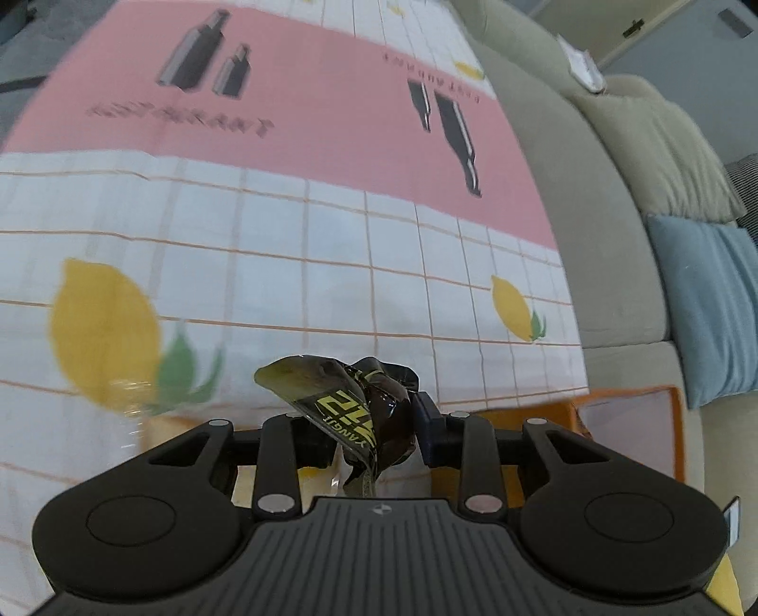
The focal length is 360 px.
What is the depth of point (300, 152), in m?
0.253
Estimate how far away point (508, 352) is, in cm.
29.4
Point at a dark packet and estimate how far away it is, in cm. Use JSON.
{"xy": [360, 412], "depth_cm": 11.5}
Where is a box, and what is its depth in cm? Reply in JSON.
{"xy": [625, 412], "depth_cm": 28.0}
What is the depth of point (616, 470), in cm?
6.2
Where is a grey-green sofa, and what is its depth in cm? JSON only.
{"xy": [592, 199], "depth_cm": 51.9}
